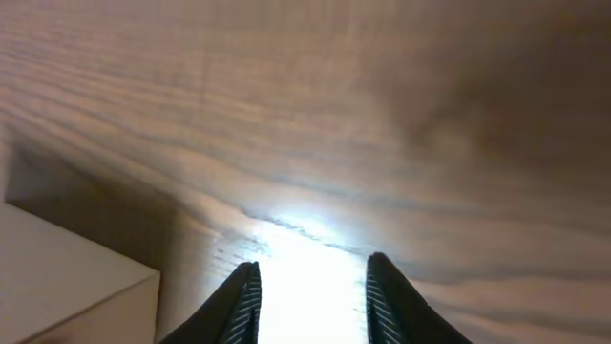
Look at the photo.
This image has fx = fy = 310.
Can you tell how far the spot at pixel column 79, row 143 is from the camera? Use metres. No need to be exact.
0.24 m
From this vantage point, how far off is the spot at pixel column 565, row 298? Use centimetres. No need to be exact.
14 cm
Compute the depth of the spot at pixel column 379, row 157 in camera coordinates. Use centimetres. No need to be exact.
17 cm
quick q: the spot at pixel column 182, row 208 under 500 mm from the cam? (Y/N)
Y
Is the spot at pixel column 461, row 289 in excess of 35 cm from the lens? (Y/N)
N
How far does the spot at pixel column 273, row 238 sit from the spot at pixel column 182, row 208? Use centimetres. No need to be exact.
7 cm
